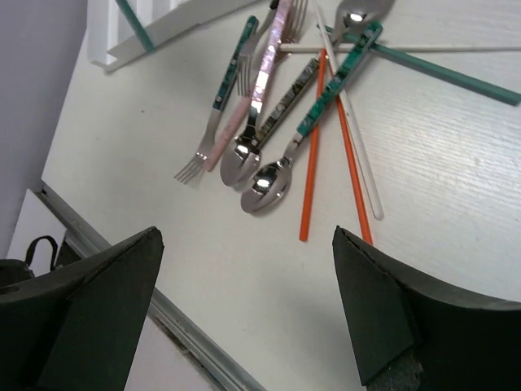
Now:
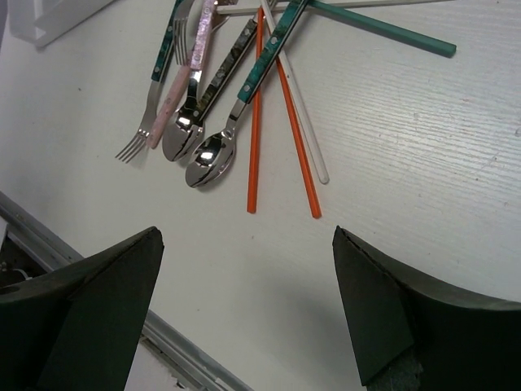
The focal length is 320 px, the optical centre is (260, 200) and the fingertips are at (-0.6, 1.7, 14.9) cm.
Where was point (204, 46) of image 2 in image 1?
[266, 80]
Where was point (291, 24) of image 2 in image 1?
[353, 64]
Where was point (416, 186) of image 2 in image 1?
[474, 229]
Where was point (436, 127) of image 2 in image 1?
[498, 173]
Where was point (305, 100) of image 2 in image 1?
[363, 137]
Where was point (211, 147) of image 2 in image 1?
[267, 175]
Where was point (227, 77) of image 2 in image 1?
[286, 111]
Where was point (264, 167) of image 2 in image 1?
[319, 198]
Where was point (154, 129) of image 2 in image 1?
[212, 154]
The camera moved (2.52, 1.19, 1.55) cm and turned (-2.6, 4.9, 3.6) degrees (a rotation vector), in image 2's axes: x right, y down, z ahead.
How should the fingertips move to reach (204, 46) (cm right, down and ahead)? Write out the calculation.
Same point in image 1: (266, 80)
Lens distortion: small
With the camera's turn undone = (266, 80) rotated by (2.6, -4.9, -3.6) degrees = (230, 63)
Parallax in x = 230 - 204 = 26 px
Pixels from centre = 230 - 260 = -30 px
Depth = (focal length * move right - pixels from centre * move ahead) / parallax = (320 * 2.52 - (-30) * 1.55) / 26 = (806.4 - (-46.5)) / 26 = 852.9 / 26 = 32.8 cm
Right of the camera ~ -5.8 cm
Down from the camera ~ -16.0 cm
From the fingertips = (right, down, depth) - fingertips = (-5.8, -16.0, 32.8) - (-0.6, 1.7, 14.9) = (-5.2, -17.7, 17.9) cm
Between the fingers? no
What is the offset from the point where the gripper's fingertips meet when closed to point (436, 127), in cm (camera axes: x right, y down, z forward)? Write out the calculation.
Same point in image 1: (498, 173)
Lens distortion: small
With the camera's turn undone = (498, 173) rotated by (2.6, -4.9, -3.6) degrees = (457, 147)
Parallax in x = 457 - 436 = 21 px
Pixels from centre = 457 - 260 = 197 px
Depth = (focal length * move right - pixels from centre * move ahead) / parallax = (320 * 2.52 - 197 * 1.55) / 21 = (806.4 - 305.35) / 21 = 501.05 / 21 = 23.9 cm
Right of the camera ~ 13.3 cm
Down from the camera ~ -5.5 cm
From the fingertips = (right, down, depth) - fingertips = (13.3, -5.5, 23.9) - (-0.6, 1.7, 14.9) = (13.9, -7.2, 9.0) cm
Between the fingers? no
